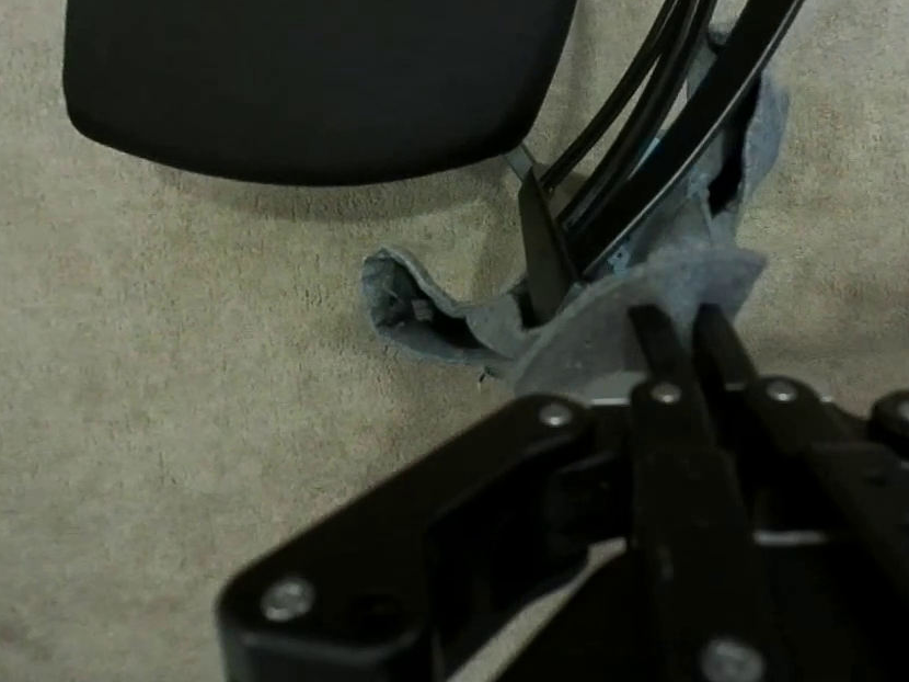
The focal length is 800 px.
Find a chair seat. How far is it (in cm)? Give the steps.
Position in the image: (317, 33)
Edges: (66, 38), (565, 38)
Span in pixels = 565 - 66 = 499 px
Real span: about 42.5 cm
Distance from the camera = focal length * real span / span in pixels = 800 * 42.5 / 499 = 68.1 cm
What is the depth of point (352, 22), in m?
0.65
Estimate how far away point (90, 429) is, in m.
1.28
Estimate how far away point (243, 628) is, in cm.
8.0
